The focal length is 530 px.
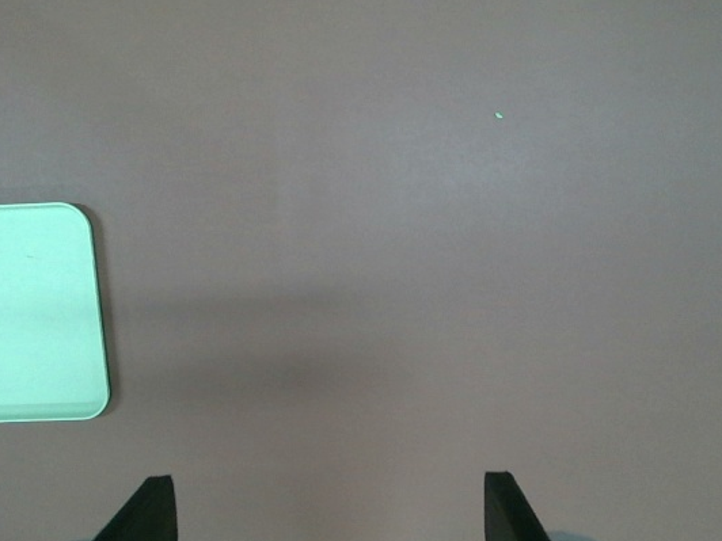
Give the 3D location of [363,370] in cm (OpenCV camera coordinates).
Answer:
(0.3, 12.2, 63.4)

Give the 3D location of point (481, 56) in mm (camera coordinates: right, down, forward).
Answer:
(133, -238, 589)

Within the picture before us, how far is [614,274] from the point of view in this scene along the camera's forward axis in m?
0.611

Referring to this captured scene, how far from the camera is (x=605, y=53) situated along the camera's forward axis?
584 mm

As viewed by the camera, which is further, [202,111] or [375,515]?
[375,515]

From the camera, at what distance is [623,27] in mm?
580

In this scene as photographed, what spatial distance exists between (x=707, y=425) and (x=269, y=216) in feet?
1.933

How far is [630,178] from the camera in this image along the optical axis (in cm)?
59.8

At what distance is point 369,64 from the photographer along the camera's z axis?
594mm

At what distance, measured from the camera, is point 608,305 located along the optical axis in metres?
0.615

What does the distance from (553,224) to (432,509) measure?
0.383 meters

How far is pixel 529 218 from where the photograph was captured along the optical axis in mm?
607

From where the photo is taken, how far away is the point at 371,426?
64.2 centimetres

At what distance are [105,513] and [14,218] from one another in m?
0.388

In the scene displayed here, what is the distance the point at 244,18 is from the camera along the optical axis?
0.593 meters

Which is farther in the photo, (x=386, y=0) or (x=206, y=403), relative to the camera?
(x=206, y=403)

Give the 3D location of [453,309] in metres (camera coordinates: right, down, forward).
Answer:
(0.110, 0.047, 0.622)

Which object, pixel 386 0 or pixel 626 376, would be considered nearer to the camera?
pixel 386 0

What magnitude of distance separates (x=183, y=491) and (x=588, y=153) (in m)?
0.642

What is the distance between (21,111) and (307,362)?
0.442m

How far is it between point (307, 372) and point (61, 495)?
1.199ft
